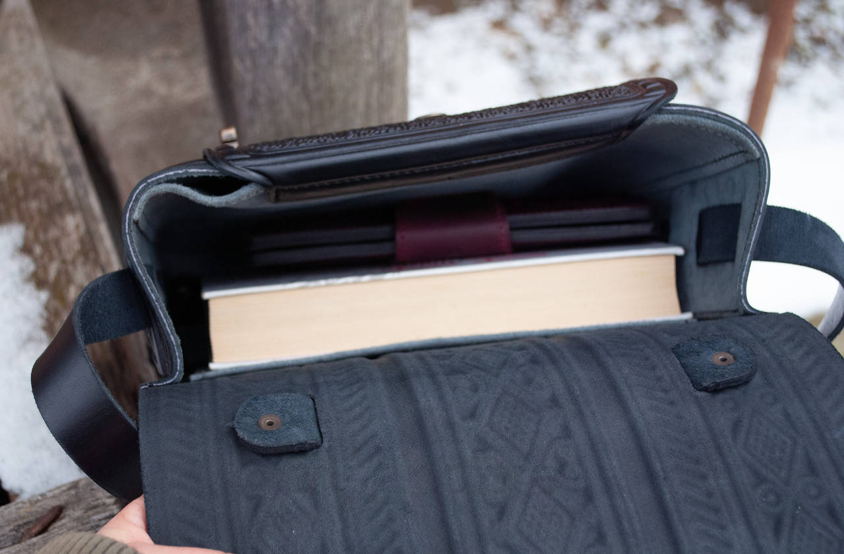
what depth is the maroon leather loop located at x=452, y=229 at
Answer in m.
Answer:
0.481 m
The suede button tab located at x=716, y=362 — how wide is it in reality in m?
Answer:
0.025 m
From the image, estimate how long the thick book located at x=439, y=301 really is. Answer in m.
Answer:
0.237 m
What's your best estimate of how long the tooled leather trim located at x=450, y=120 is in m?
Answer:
0.185 m
